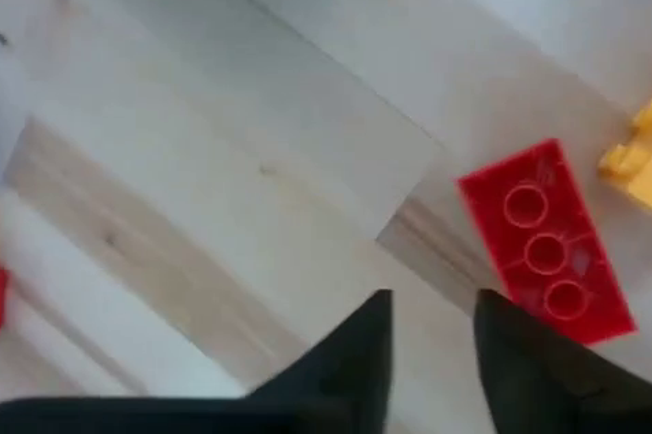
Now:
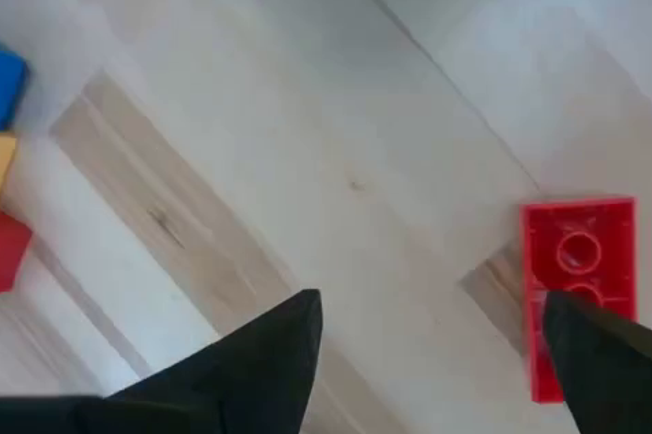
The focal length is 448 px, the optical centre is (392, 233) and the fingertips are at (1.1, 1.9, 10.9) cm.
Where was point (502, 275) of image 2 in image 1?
[414, 225]
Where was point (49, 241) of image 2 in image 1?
[24, 277]
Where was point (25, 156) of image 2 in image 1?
out of view
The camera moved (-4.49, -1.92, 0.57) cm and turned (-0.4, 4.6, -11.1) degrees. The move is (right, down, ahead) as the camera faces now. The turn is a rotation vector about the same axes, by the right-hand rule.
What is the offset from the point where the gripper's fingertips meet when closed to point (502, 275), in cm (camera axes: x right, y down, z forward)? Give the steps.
Same point in image 1: (414, 225)
Lens distortion: small
Corrected for the turn = (414, 225) rotated by (0.4, -4.6, 11.1) degrees = (380, 223)
Disparity in x = 380 - 502 = -122 px
Pixels from centre = 380 - 392 = -12 px
Depth = (focal length · move right - pixels from centre · move ahead) / disparity = (448 · (-4.49) - (-12) · 0.57) / (-122) = (-2011.52 - (-6.84)) / (-122) = -2004.68 / (-122) = 16.4 cm
Right of the camera = (x - centre x) · depth / focal length = (502 - 392) · 16.4 / 448 = 4.0 cm
Down from the camera = (y - centre y) · depth / focal length = (275 - 233) · 16.4 / 448 = 1.5 cm
From the fingertips = (right, down, depth) - fingertips = (4.0, 1.5, 16.4) - (1.1, 1.9, 10.9) = (2.9, -0.4, 5.5) cm
Is that point where the fingertips would close? no
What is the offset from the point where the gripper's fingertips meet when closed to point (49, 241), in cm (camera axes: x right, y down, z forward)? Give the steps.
Same point in image 1: (24, 277)
Lens distortion: small
Corrected for the turn = (24, 277) rotated by (0.4, -4.6, 11.1) degrees = (-42, 196)
Disparity in x = -42 - 49 = -91 px
Pixels from centre = -42 - 392 = -434 px
Depth = (focal length · move right - pixels from centre · move ahead) / disparity = (448 · (-4.49) - (-434) · 0.57) / (-91) = (-2011.52 - (-247.38)) / (-91) = -1764.14 / (-91) = 19.4 cm
Right of the camera ≈ -15.1 cm
Down from the camera ≈ 0.3 cm
From the fingertips = (right, down, depth) - fingertips = (-15.1, 0.3, 19.4) - (1.1, 1.9, 10.9) = (-16.2, -1.6, 8.5) cm
Is that point where the fingertips would close? no
